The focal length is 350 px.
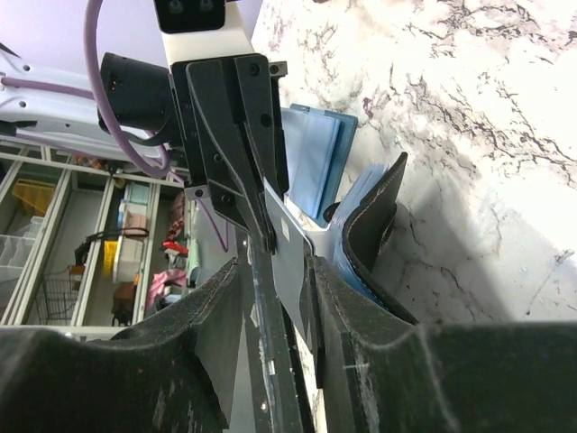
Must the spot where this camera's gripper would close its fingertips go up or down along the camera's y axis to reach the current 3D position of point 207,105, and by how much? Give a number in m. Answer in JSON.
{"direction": "up", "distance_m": 0.088}

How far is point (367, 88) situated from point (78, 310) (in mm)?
2206

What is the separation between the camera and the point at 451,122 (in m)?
0.204

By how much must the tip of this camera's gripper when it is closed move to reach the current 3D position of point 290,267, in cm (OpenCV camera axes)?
(0.5, 0.6, 3.6)

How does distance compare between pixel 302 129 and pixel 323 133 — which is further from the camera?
pixel 302 129

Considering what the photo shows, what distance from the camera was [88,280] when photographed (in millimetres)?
2122

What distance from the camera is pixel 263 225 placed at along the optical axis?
7.87 inches

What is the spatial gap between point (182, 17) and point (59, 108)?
0.692 ft

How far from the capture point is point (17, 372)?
33 millimetres

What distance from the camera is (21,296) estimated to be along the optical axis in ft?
6.311

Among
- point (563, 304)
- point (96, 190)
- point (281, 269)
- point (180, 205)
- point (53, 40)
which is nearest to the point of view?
point (563, 304)

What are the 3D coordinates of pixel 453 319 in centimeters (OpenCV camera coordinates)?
(8.6, 5.3, 18.5)

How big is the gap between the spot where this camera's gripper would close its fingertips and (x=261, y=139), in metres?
0.097

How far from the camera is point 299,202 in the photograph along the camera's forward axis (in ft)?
1.203

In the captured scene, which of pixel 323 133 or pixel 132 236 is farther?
pixel 132 236

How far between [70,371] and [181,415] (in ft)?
0.117

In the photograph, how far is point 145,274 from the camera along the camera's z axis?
229.8cm

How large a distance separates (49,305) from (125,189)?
39.61 inches

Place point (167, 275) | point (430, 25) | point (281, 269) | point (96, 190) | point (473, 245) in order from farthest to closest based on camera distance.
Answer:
point (96, 190), point (167, 275), point (430, 25), point (281, 269), point (473, 245)

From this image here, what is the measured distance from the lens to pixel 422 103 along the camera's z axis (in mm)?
229

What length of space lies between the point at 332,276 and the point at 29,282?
2.430 m

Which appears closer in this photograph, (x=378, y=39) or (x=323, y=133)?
(x=378, y=39)

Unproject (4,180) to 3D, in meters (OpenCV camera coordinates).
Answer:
(-1.965, -0.262, 2.393)

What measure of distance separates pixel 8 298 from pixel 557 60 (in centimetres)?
267.0

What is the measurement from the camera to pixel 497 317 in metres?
0.163

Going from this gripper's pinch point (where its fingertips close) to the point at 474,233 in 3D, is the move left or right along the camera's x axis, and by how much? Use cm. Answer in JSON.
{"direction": "right", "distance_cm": 10.0}

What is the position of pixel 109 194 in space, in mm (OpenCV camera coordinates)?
(-1373, -186, 2650)
